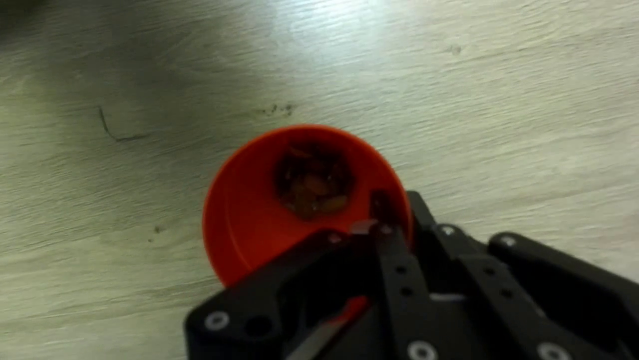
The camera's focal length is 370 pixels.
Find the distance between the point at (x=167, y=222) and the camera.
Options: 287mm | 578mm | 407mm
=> 287mm
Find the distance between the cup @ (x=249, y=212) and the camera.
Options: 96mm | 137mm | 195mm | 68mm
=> 195mm
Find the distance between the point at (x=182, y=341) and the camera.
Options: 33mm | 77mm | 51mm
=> 77mm
